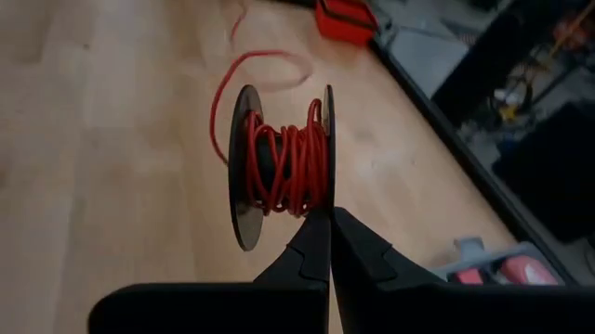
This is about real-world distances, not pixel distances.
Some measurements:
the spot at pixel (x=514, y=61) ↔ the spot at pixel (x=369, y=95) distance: 24 inches
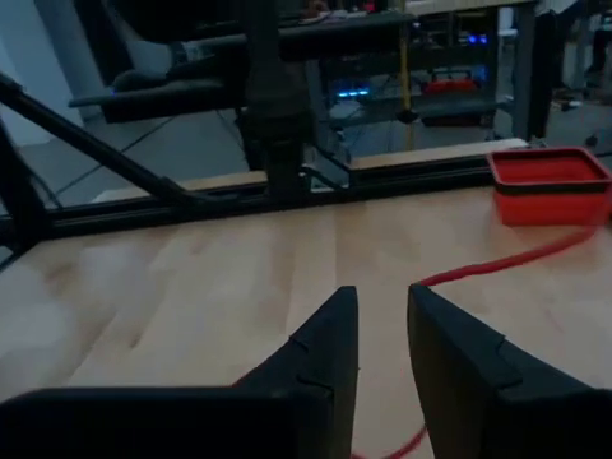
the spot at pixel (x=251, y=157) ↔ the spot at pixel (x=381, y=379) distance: 30 inches
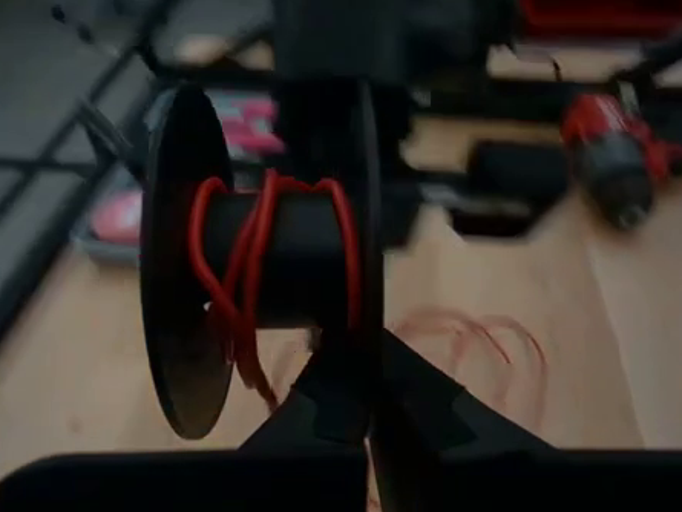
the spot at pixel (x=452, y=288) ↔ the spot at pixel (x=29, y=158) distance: 79 inches
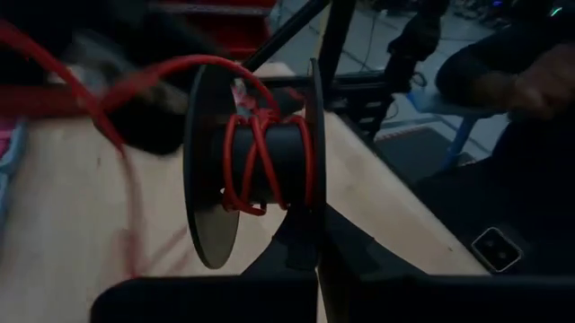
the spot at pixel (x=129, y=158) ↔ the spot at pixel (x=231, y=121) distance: 14 inches
